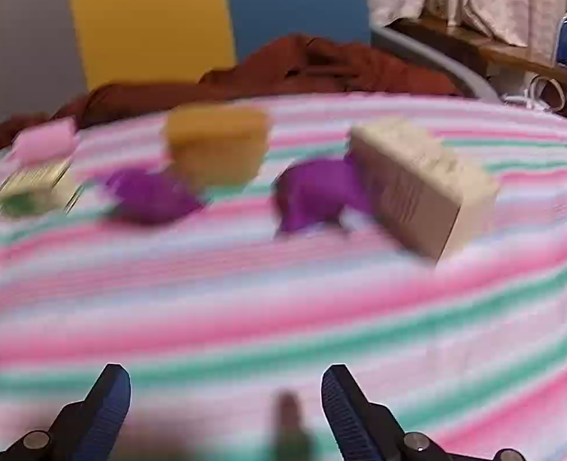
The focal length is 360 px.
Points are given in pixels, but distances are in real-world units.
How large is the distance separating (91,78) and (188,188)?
77.0cm

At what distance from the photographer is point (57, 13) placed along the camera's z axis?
2.112 feet

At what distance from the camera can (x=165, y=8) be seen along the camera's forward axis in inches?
28.05

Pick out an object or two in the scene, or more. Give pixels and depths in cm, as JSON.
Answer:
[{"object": "green-and-cream packet", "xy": [37, 188], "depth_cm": 22.3}, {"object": "cream box", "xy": [423, 194], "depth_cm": 20.2}, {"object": "tan block", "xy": [216, 142], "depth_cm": 23.0}]

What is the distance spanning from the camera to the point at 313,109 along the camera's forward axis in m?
0.371

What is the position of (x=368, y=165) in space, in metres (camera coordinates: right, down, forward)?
(0.058, -0.044, 0.235)

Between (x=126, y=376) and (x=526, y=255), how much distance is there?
0.263 meters

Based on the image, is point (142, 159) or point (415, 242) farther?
point (142, 159)

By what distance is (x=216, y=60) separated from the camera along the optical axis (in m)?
0.810

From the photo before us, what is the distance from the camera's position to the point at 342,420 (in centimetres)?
9.0

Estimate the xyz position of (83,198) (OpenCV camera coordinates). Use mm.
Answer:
(-160, -30, 254)

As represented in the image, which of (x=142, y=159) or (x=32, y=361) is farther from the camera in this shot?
(x=142, y=159)

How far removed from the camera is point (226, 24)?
769mm

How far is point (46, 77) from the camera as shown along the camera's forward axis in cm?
71.7

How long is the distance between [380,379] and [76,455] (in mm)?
133

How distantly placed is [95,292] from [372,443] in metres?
0.174

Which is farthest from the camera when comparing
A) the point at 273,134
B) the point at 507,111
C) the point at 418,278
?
the point at 507,111

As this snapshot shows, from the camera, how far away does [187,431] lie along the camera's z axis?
0.420 ft
